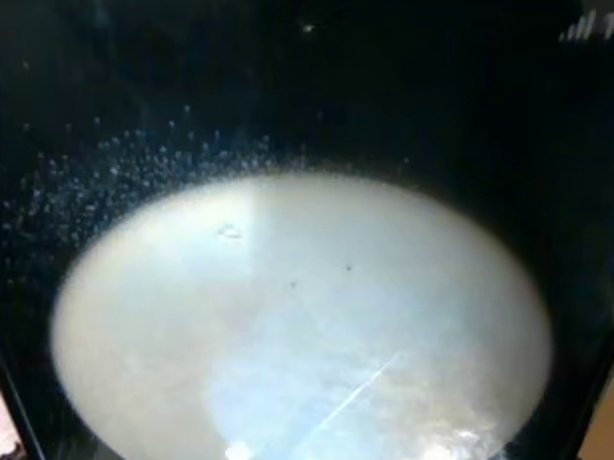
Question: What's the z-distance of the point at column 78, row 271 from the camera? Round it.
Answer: I'd estimate 0.07 meters.

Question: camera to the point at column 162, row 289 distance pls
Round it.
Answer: Looks like 0.07 meters.

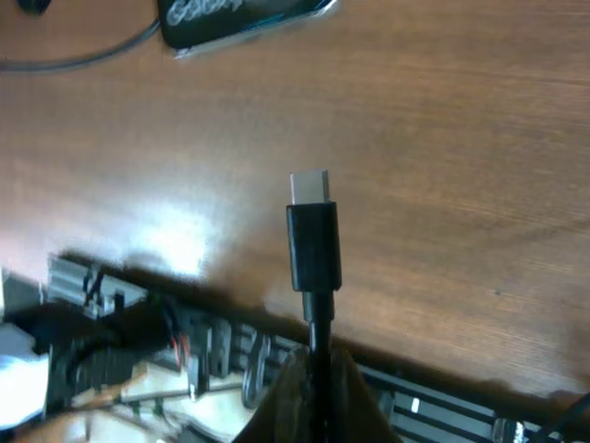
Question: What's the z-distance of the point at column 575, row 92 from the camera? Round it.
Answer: I'd estimate 0.27 meters.

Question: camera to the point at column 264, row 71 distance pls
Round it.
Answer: Looks like 0.38 meters.

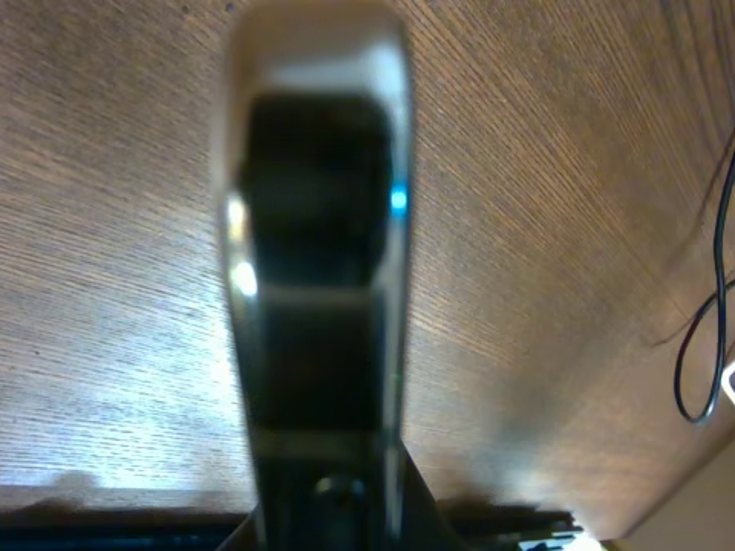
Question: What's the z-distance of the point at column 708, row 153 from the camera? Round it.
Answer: I'd estimate 0.29 meters.

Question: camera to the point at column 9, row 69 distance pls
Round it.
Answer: Looks like 0.12 meters.

